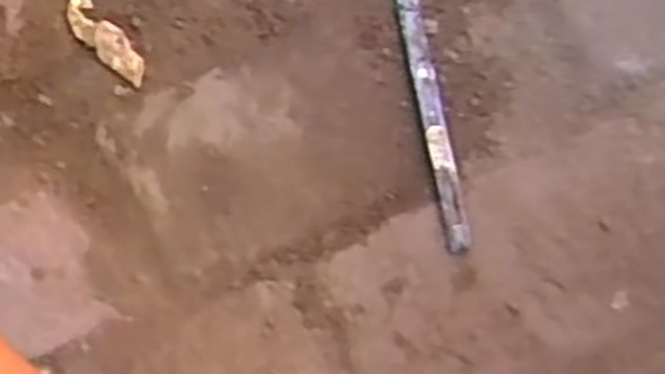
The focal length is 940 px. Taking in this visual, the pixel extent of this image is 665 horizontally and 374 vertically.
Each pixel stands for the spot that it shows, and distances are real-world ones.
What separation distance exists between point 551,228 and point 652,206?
52mm

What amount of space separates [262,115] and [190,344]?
5.16 inches

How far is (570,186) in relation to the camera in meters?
0.481

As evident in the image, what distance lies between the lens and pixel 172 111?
1.585 ft

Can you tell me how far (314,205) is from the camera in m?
0.489

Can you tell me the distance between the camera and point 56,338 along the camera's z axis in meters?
0.508

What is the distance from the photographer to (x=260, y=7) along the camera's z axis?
1.550ft

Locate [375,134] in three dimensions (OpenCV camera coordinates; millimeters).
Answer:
(22, -27, 481)

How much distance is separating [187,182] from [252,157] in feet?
0.122

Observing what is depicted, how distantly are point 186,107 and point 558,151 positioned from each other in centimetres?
19.1

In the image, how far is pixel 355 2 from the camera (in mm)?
467

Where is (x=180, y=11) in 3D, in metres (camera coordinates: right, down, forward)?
(-0.077, -0.089, 0.471)

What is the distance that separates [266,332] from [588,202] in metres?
0.181

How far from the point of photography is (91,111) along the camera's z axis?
1.595 feet

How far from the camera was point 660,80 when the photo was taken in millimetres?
471

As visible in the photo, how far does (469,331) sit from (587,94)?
0.446 ft

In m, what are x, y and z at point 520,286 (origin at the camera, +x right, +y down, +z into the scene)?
(0.097, 0.051, 0.492)

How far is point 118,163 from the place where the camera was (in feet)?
1.605
